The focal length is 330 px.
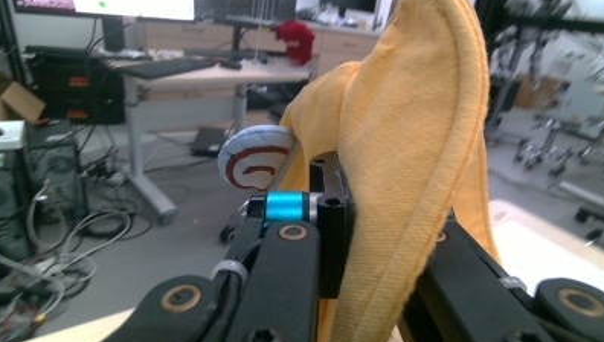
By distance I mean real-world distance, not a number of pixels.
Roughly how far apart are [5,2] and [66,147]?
5.283ft

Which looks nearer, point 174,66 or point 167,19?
point 174,66

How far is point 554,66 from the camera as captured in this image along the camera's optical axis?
3438 millimetres

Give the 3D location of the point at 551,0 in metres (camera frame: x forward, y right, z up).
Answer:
(1.014, 0.791, 0.539)

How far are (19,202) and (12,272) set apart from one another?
235 mm

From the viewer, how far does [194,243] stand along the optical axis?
4.559 feet

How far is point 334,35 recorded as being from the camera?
2729mm

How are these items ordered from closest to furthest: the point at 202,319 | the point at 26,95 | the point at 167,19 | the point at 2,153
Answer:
the point at 202,319
the point at 2,153
the point at 167,19
the point at 26,95

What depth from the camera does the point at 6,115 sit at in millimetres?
1774

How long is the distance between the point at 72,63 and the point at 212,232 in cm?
158.7

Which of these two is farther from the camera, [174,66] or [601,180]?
[601,180]

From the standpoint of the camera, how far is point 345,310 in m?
0.07

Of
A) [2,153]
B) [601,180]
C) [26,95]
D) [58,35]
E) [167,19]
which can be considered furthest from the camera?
[601,180]

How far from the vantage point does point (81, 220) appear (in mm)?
1390

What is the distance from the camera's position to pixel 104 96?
7.448 feet

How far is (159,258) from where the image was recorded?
4.214 feet

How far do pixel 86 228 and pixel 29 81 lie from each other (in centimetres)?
135.6

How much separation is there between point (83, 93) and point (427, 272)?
105.07 inches

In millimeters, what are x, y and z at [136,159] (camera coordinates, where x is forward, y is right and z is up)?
(1616, -800, 56)

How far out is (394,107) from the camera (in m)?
0.08

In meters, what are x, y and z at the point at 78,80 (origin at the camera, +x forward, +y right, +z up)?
(2.176, -1.460, 0.594)

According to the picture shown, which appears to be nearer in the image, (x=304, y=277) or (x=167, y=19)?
(x=304, y=277)

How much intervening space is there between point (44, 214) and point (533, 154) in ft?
11.98
